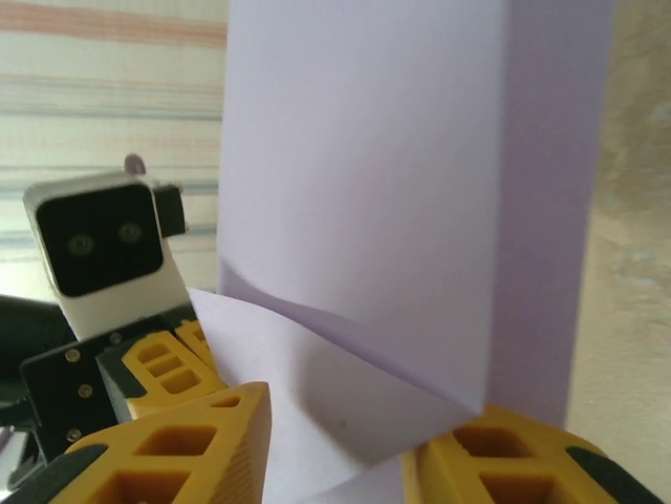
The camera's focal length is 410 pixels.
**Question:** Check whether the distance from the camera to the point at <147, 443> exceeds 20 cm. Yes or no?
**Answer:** no

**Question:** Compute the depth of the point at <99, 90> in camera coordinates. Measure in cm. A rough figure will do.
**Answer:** Maybe 57 cm.

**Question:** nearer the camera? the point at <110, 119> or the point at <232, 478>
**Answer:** The point at <232, 478> is in front.

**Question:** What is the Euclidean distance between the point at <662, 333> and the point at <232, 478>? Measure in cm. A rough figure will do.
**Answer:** Around 18 cm, point to point.

